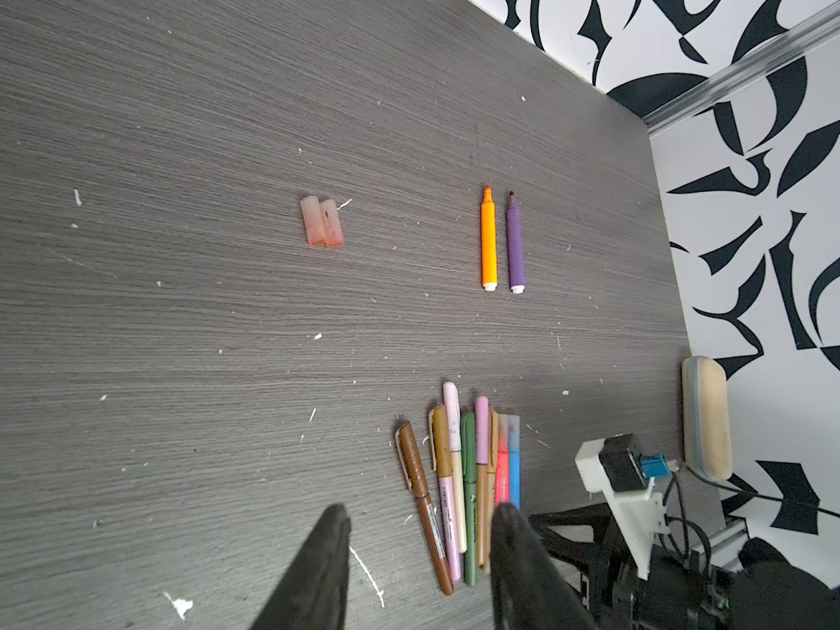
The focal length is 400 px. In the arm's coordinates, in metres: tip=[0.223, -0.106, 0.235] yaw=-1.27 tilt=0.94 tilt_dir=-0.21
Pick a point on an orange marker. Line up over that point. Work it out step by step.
Orange marker: pixel (488, 204)
Going straight down, the gripper lands at: (226, 473)
Offset right in the picture ≈ 0.245 m
Offset up in the picture ≈ 0.262 m
Picture right, in the arm's axes = (cos(yaw), sin(yaw)) = (cos(-1.27), sin(-1.27)) = (0.296, -0.955)
Picture up, in the arm's axes = (-sin(yaw), cos(yaw)) = (0.955, 0.296)
Move = offset right × picture right + offset up × picture up = 0.245 × (0.296, -0.955) + 0.262 × (0.955, 0.296) = (0.323, -0.156) m
New position = tip + move = (0.223, -0.106) + (0.323, -0.156) = (0.546, -0.262) m
Distance to move = √(0.323² + (-0.156)²) = 0.359 m
Lined up to begin with (within 0.02 m)? 0.359 ≥ 0.02, so no
